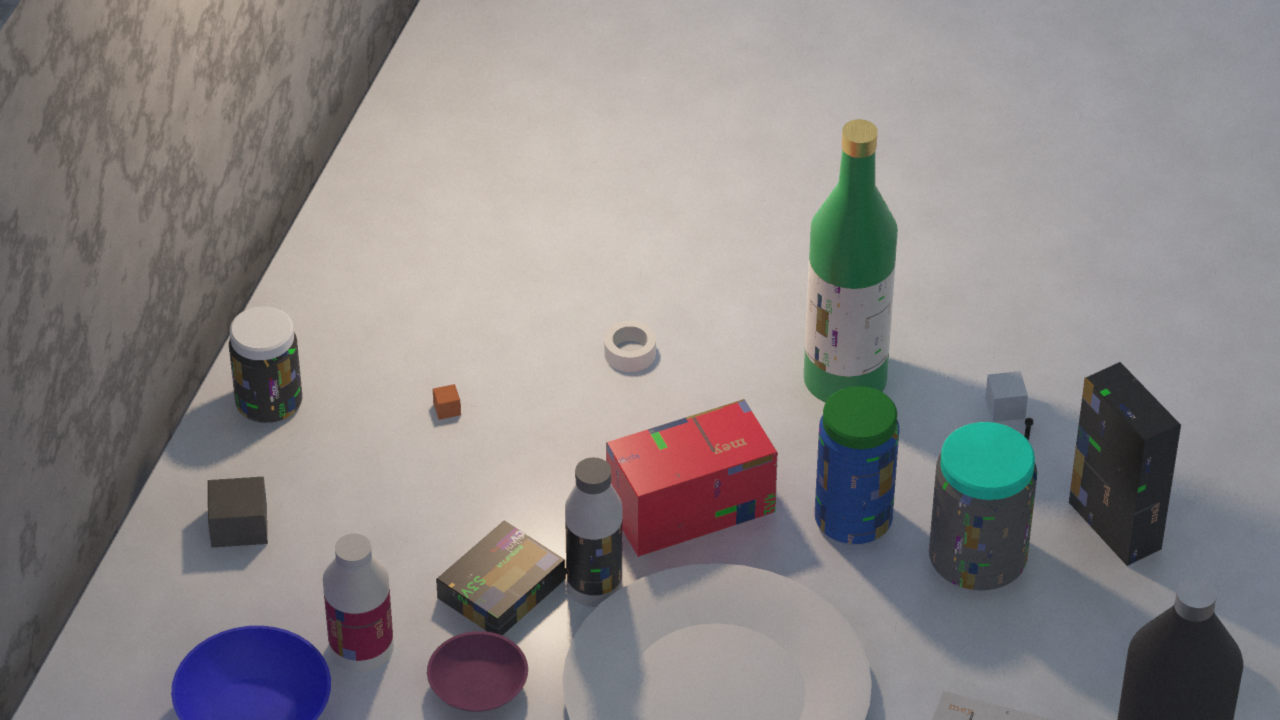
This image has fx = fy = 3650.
Question: If I drew a straight line from the block at (237, 512) to the jar at (983, 506), how long would it be (meters)? A rough figure will do.
Answer: 0.6 m.

Question: how far is it the box at (1124, 463) to the spot at (831, 64)
[meters] A rough figure will do.
Answer: 0.7 m.

Question: Measure the straight-line distance from the bottle at (593, 535) to the spot at (811, 652). [meters] A rough figure will do.
Answer: 0.2 m.

Question: How distant is the spot at (599, 192) from the spot at (681, 652) (meters)? A rough figure will do.
Answer: 0.6 m.

Question: Could you estimate how far the bottle at (593, 535) is from the camera (meters)? A rough figure will do.
Answer: 3.1 m.

